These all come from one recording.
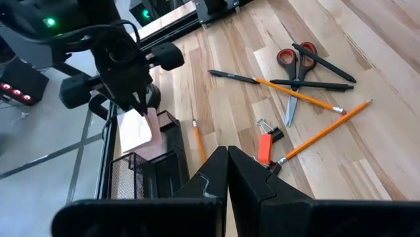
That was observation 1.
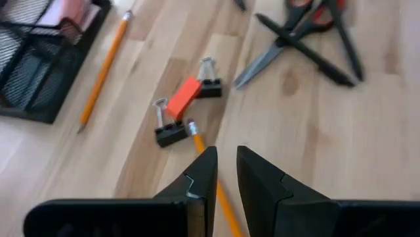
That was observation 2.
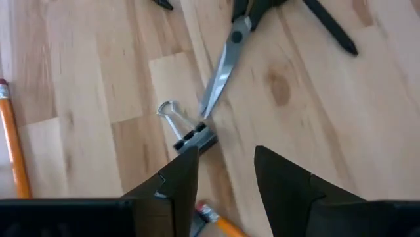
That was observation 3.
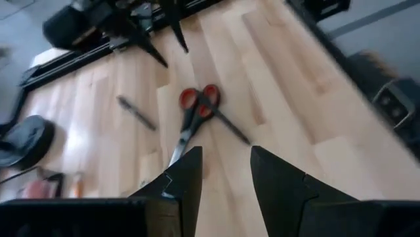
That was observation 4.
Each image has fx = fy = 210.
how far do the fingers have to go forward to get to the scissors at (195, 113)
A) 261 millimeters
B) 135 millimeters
A) 261 millimeters
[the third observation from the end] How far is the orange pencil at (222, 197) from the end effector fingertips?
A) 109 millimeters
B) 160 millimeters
A) 109 millimeters
